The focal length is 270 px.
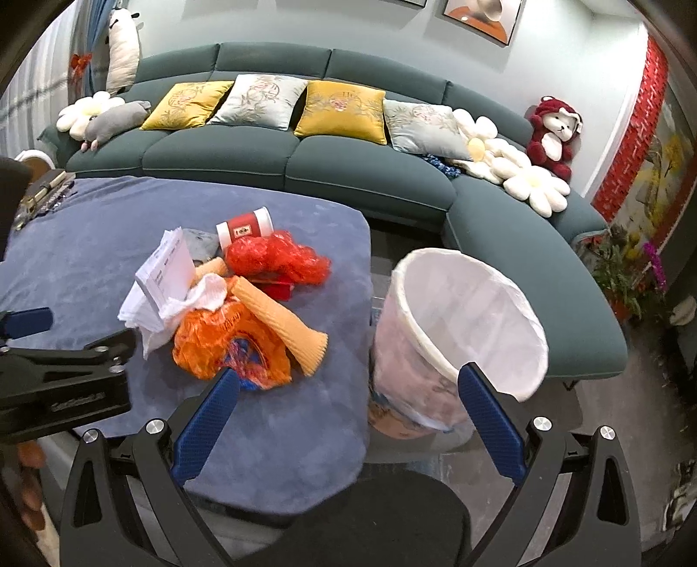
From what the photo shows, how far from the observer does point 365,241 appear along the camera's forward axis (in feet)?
1.700

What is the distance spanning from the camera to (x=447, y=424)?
0.314 metres

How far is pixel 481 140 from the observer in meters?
1.268

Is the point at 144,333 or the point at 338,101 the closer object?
the point at 144,333

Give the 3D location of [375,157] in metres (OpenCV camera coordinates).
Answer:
(0.101, -0.552, 1.010)

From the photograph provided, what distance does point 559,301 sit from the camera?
0.646m

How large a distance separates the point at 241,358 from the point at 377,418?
0.817ft

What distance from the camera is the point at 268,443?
23.9 cm

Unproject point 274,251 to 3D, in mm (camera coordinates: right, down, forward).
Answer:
(-101, -56, 350)

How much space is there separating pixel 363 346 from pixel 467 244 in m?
0.657

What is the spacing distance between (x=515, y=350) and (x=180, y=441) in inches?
16.94

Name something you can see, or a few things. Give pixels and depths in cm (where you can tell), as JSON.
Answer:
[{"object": "dark round stool", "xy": [370, 515]}, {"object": "orange bag", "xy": [218, 345], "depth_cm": 22.7}, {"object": "white-lined bin", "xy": [462, 323], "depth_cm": 45.3}]

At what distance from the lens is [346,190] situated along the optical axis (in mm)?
997

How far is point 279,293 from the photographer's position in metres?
0.371

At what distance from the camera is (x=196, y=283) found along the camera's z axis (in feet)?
1.038

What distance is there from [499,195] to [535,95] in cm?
116.8

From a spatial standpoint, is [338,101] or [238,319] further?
[338,101]

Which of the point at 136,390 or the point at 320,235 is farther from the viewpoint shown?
the point at 320,235
